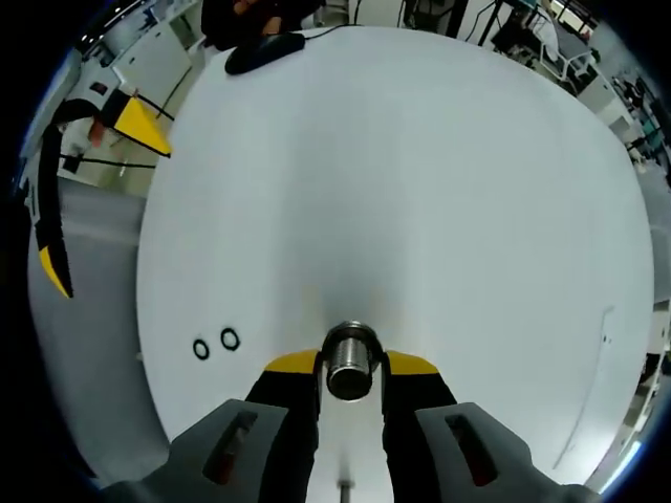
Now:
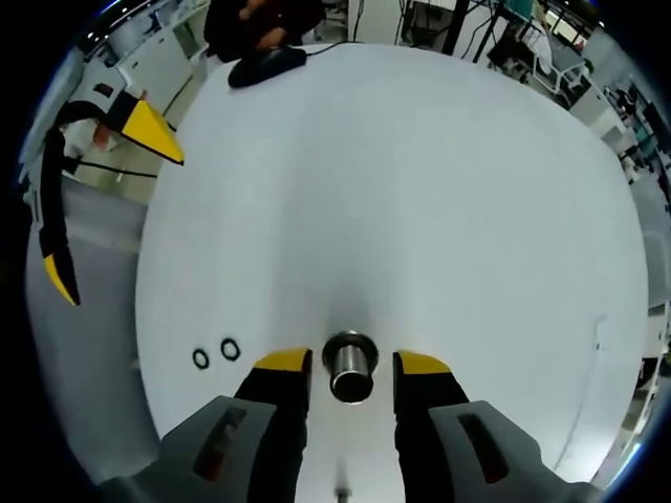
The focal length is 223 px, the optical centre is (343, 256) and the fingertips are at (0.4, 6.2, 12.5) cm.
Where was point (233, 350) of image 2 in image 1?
[233, 340]
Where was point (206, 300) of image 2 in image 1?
[204, 289]
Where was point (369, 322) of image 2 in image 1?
[372, 314]
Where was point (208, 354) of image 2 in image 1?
[208, 344]
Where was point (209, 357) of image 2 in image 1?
[209, 348]
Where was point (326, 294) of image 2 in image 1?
[327, 284]
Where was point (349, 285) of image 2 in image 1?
[351, 273]
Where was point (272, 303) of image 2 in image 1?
[271, 291]
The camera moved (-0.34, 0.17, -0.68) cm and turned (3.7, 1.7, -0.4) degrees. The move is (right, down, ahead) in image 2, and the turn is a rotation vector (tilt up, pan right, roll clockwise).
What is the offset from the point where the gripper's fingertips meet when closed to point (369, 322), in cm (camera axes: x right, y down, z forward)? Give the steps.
Match in image 1: (372, 314)
Lens distortion: small
With the camera's turn undone = (372, 314) rotated by (-3.7, -1.7, 0.4) degrees = (365, 330)
Parallax in y = 330 − 322 = 8 px, too small to triangulate
Depth ≈ 15.2 cm
Right of the camera ≈ 1.8 cm
Down from the camera ≈ 4.7 cm
Offset = (right, down, depth) − fingertips = (1.8, 4.7, 15.2) − (0.4, 6.2, 12.5) = (1.4, -1.5, 2.7) cm
Between the fingers? no
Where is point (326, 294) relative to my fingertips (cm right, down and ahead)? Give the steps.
Match in image 1: (327, 284)
Lens distortion: small
With the camera's turn undone = (327, 284) rotated by (-3.7, -1.7, 0.4) degrees = (320, 299)
Parallax in x = 320 − 326 = -6 px, too small to triangulate
Depth ≈ 15.7 cm
Right of the camera = (x − centre x) × depth / focal length = (326 − 343) × 15.7 / 223 = -1.2 cm
Down from the camera = (y − centre y) × depth / focal length = (294 − 256) × 15.7 / 223 = 2.7 cm
Offset = (right, down, depth) − fingertips = (-1.2, 2.7, 15.7) − (0.4, 6.2, 12.5) = (-1.6, -3.5, 3.2) cm
Between the fingers? no
